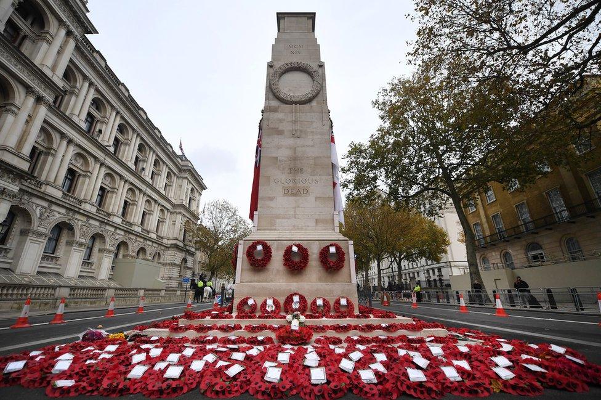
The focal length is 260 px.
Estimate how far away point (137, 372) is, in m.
3.60
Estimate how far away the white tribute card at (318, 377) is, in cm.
352.0
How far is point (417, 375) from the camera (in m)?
3.40
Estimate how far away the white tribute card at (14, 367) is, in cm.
372.7
